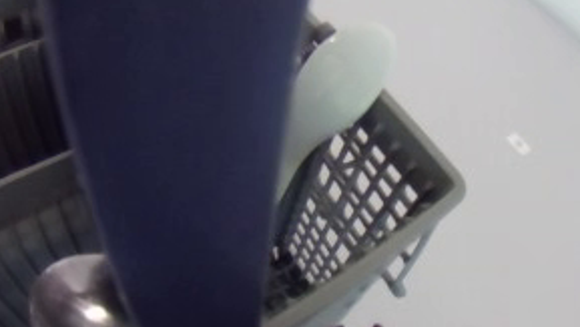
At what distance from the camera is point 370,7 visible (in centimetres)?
38.3

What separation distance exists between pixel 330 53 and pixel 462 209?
0.561ft

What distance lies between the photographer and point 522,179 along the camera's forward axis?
28.7cm

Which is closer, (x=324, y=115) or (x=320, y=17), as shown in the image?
(x=324, y=115)

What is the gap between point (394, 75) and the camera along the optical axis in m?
0.327

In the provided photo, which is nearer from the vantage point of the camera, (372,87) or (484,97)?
(372,87)

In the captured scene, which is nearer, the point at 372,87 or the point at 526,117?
the point at 372,87

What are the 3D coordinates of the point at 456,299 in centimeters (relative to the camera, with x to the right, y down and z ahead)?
(8.6, 7.1, 22.0)

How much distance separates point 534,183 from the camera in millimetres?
287

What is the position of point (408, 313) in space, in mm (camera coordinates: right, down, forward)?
(57, 74, 211)

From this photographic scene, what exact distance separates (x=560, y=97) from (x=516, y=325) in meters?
0.252

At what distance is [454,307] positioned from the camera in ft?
0.712

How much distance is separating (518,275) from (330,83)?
184 mm

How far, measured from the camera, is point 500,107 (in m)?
0.333

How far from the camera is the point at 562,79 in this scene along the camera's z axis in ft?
1.282

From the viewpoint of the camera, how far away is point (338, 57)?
0.128 m
